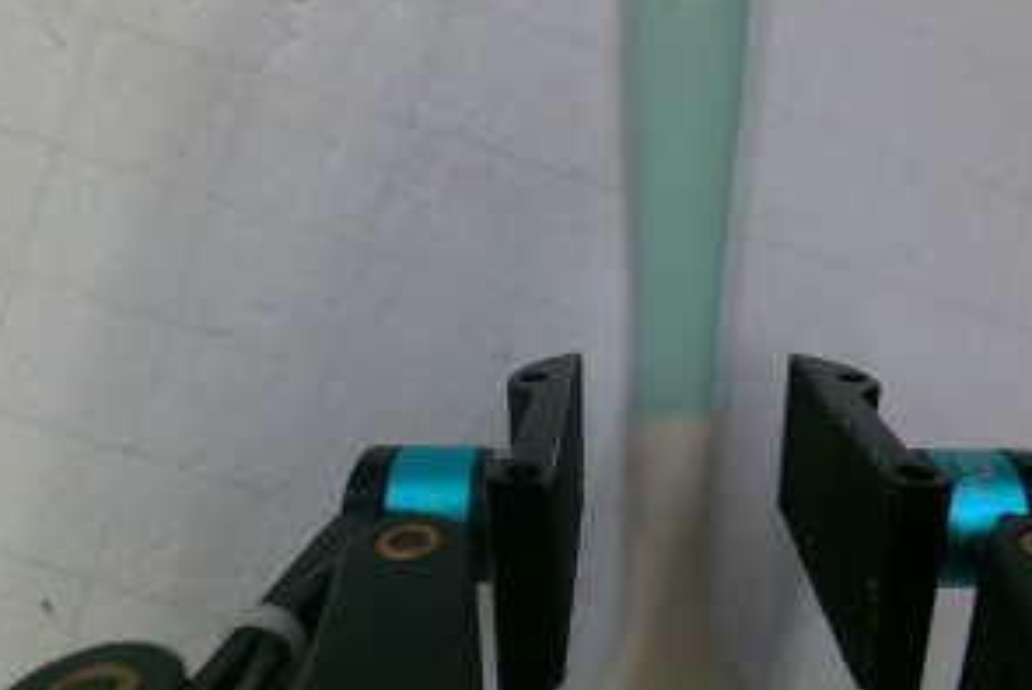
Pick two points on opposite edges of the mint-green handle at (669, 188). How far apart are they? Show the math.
Real span ≈ 1.5 cm
Opposite edges: (634, 187), (729, 190)
Span in the image = √((729 − 634)² + (190 − 187)²) = 95 px
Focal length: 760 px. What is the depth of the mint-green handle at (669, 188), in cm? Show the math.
Depth = focal length × real span / span in the image = 760 × 1.5 / 95 = 12.0 cm
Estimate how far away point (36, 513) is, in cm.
11.1
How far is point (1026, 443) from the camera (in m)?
0.121
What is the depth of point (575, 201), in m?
0.116
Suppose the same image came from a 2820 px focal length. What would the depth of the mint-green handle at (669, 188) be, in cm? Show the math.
Depth = focal length × real span / span in the image = 2820 × 1.5 / 95 = 44.5 cm
